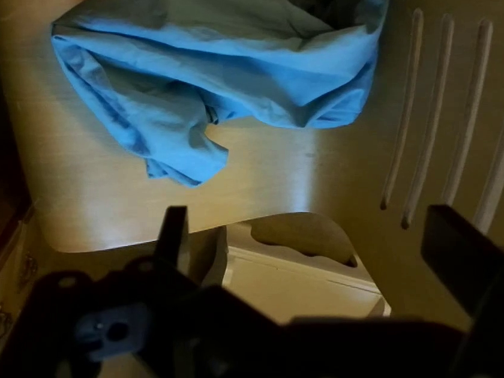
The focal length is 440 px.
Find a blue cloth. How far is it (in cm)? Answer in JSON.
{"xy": [203, 46], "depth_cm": 36.9}
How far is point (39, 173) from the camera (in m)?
0.560
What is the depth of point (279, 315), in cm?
112.0
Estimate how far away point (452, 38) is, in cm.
36.5
